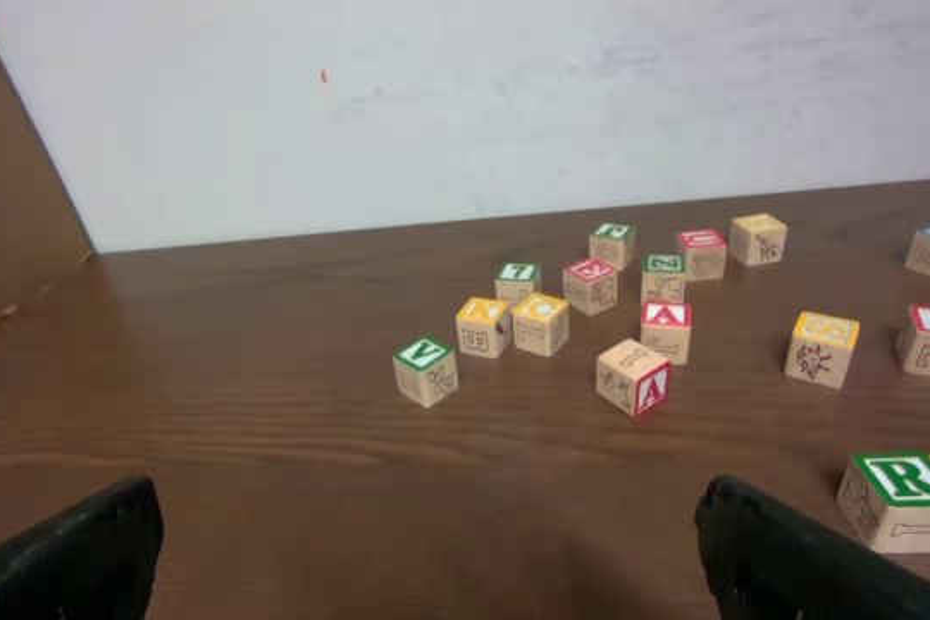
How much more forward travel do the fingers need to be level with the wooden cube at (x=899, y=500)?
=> 3.9 inches
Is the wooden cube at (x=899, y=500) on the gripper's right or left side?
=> right
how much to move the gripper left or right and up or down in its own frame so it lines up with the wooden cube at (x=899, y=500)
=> right by 7.7 inches; down by 3.8 inches
